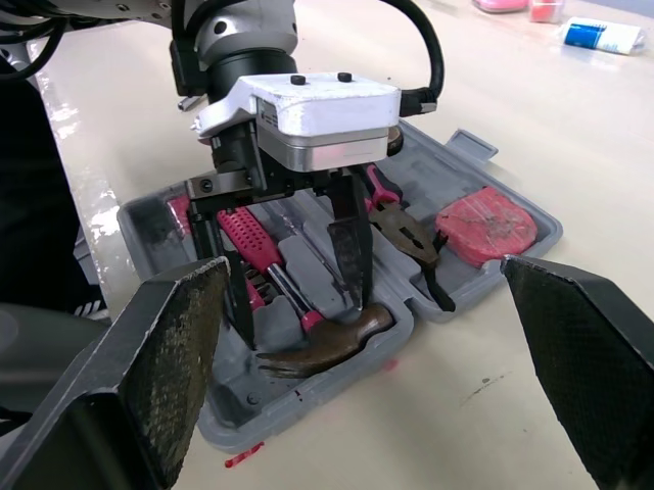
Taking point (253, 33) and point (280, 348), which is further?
point (280, 348)

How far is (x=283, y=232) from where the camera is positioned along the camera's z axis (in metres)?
0.279

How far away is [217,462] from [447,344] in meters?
0.137

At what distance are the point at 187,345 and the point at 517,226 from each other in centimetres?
24.2

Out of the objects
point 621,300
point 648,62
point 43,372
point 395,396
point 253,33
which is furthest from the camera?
point 648,62

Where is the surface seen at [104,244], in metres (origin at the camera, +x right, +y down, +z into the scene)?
(-0.162, 0.001, 0.294)

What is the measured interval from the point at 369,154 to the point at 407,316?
108 millimetres

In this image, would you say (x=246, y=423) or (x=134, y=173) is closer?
(x=246, y=423)

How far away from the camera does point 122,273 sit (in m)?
0.273

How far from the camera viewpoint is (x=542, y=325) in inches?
3.35

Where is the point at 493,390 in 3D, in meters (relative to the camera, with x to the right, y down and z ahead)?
(0.091, 0.079, 0.212)

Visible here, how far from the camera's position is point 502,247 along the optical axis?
24.8 centimetres

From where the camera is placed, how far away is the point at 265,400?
200 millimetres

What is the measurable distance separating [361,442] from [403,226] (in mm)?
136

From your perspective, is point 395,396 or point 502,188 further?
point 502,188

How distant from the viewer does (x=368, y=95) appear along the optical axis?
0.128 meters

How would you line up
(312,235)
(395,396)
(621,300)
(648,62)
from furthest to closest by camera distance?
(648,62) → (312,235) → (395,396) → (621,300)

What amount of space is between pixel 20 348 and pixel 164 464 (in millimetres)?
358

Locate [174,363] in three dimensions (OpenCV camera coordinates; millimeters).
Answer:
(-26, 21, 68)

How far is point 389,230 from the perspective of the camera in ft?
0.874

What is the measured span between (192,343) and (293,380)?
0.141m

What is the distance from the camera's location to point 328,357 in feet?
0.666

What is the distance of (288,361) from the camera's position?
0.203m
